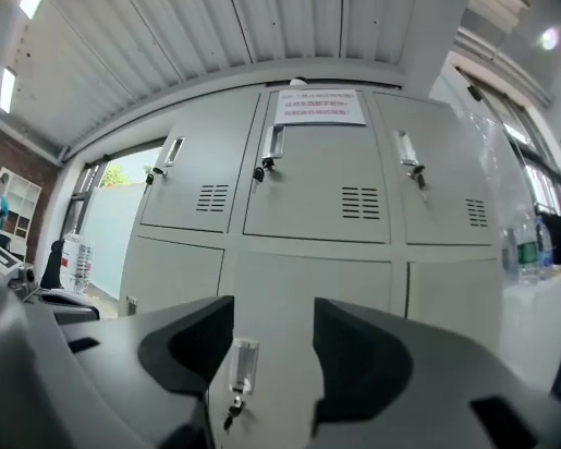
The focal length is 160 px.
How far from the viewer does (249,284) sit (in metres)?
0.264

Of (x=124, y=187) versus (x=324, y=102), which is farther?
(x=124, y=187)

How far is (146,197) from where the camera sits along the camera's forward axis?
0.357 metres

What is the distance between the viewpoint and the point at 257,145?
344 millimetres

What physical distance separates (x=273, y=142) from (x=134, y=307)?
0.497 meters

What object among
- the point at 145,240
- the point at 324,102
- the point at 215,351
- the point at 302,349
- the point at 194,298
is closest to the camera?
the point at 215,351

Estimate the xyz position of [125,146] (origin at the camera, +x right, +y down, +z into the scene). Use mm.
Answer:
(-2124, -1061, 1592)

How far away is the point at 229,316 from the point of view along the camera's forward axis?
8.5 centimetres

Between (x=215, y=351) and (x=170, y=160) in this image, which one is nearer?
(x=215, y=351)

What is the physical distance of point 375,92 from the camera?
349 millimetres

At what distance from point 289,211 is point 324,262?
104 mm

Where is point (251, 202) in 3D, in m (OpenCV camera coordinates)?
(-0.056, -0.042, 0.307)

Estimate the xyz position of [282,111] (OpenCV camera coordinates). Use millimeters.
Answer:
(8, -282, 362)

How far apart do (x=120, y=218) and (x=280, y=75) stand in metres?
2.181

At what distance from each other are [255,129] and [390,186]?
1.063 feet

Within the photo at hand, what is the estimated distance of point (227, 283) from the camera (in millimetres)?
270

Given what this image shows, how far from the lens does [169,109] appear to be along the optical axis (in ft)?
3.944

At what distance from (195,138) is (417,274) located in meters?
0.584

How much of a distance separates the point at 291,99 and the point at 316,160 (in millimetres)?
217

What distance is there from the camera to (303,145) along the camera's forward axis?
327 mm

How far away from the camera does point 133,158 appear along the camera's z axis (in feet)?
5.505

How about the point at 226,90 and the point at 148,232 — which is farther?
the point at 226,90

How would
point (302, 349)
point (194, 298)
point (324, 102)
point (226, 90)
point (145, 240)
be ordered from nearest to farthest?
1. point (302, 349)
2. point (194, 298)
3. point (145, 240)
4. point (324, 102)
5. point (226, 90)
